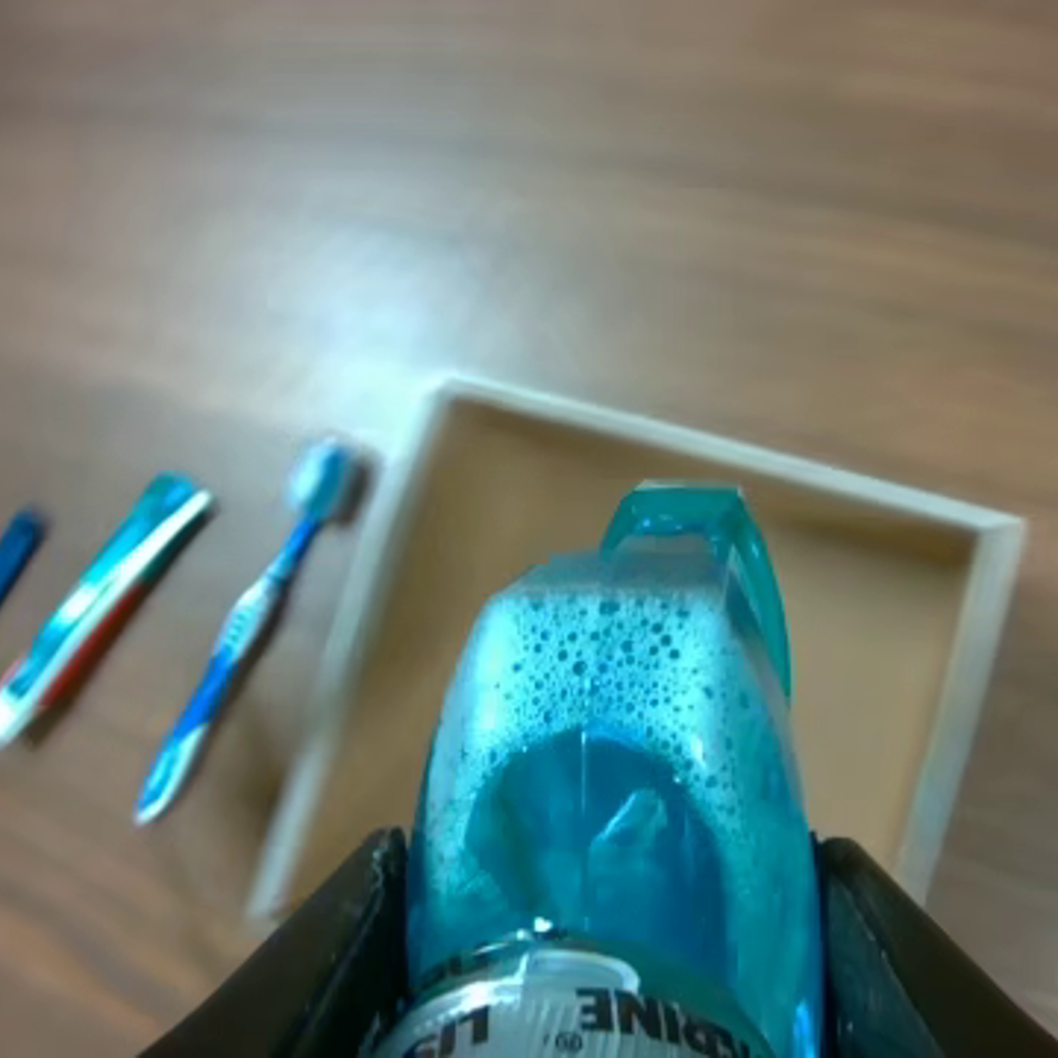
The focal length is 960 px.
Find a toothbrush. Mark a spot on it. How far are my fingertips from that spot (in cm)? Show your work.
Where the fingertips would meet: pixel (632, 875), depth ~ 9.5 cm
Toothbrush: pixel (327, 468), depth ~ 40.9 cm
Forward = object depth - fingertip depth = 40.9 - 9.5 = 31.4 cm
Right of the fingertips ~ -13.2 cm
Down from the fingertips ~ -5.9 cm
Total distance = sqrt(forward**2 + right**2 + down**2) = sqrt(31.4**2 + (-13.2)**2 + (-5.9)**2) = 34.6 cm
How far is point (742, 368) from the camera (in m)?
0.394
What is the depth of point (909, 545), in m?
0.368
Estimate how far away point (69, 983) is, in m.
0.417
